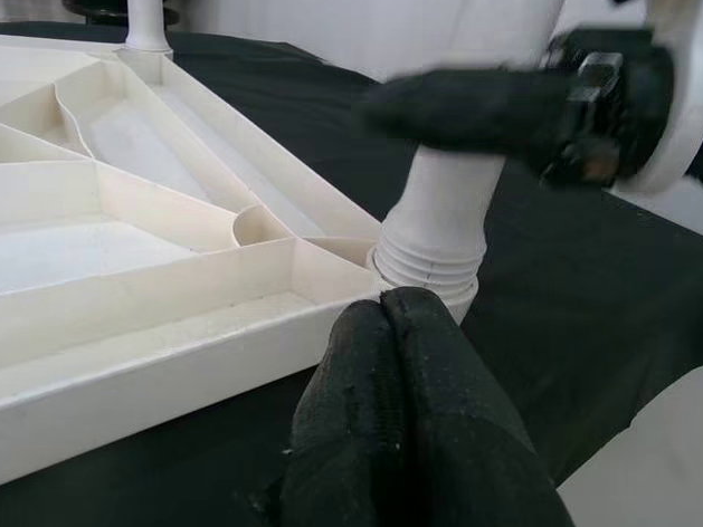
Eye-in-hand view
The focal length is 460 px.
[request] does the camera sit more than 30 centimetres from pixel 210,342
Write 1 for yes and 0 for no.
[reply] 0
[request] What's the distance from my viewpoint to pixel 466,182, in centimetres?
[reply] 18.8 centimetres.
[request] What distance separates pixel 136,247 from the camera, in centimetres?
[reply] 24.5 centimetres.
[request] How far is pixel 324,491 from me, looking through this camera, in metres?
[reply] 0.057 metres.
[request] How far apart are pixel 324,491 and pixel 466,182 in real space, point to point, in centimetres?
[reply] 15.4 centimetres.
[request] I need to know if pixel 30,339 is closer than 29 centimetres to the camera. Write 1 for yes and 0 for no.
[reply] 1
